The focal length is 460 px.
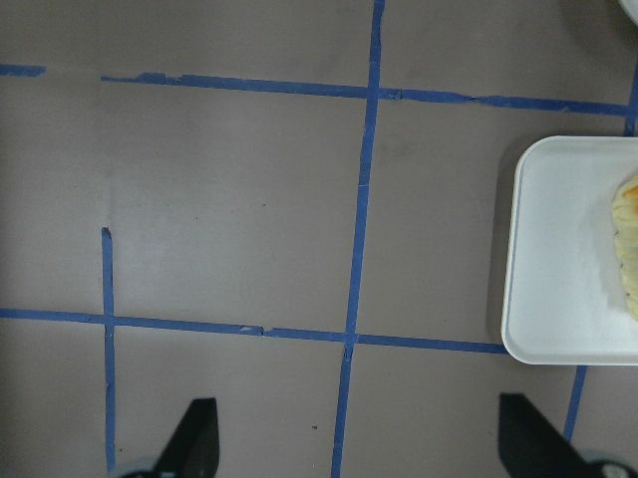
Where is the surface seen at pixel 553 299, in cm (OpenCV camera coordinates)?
(22.8, 5.9, 45.3)

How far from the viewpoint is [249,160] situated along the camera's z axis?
0.436 m

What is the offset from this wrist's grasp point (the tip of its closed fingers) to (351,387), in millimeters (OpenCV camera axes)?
(20, 96, 319)

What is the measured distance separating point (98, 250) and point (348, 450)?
33.0 cm

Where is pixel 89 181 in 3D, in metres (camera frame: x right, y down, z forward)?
(-0.222, -0.055, 0.443)

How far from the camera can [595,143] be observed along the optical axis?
0.423 m

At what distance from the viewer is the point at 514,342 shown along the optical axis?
0.462 m

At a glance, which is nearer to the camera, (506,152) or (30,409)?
(506,152)

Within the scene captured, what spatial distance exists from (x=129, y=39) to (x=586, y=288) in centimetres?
48.9

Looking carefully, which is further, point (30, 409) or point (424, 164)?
point (30, 409)

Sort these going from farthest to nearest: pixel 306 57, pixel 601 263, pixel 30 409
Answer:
pixel 30 409
pixel 601 263
pixel 306 57

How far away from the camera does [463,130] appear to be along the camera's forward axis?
1.398 feet

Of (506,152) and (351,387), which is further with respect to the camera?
(351,387)

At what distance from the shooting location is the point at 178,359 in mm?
478

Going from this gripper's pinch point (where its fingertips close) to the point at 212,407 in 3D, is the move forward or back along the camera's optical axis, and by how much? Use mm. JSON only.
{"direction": "back", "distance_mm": 20}

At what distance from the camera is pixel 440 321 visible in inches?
18.21

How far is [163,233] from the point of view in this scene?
45.2cm

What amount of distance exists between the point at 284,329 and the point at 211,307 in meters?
0.076

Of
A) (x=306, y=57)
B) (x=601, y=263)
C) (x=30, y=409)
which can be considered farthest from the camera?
(x=30, y=409)

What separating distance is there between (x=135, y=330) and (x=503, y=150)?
0.401 meters

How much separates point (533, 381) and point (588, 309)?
91mm

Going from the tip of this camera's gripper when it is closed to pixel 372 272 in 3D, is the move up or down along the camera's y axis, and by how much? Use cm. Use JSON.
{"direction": "up", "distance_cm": 2.5}

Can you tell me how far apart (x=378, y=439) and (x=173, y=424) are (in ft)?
0.714

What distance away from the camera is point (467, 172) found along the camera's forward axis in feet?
1.422

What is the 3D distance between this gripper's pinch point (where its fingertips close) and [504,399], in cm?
4.9

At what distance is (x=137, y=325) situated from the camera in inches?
18.57

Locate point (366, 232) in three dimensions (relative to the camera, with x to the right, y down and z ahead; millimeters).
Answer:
(44, -6, 447)
